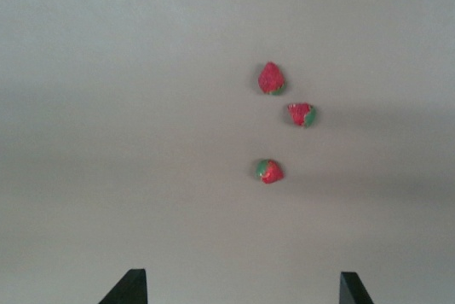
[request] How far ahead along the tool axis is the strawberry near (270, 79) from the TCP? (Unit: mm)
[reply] 257
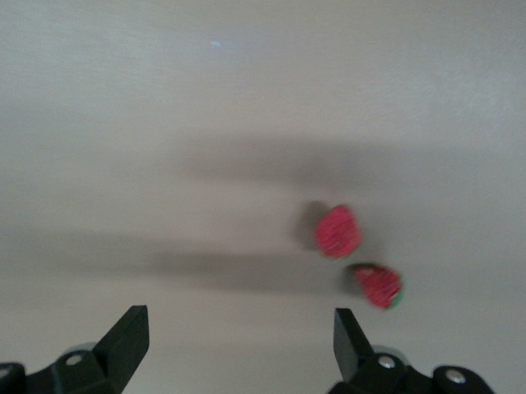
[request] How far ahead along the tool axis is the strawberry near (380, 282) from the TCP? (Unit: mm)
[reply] 64
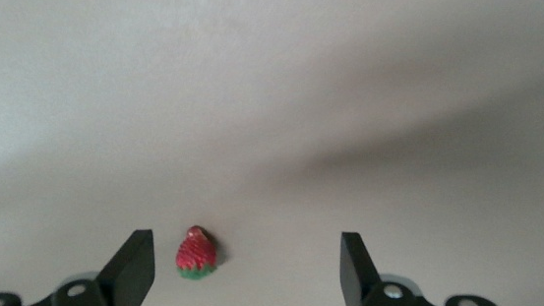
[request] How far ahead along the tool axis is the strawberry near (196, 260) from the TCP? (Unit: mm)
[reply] 121
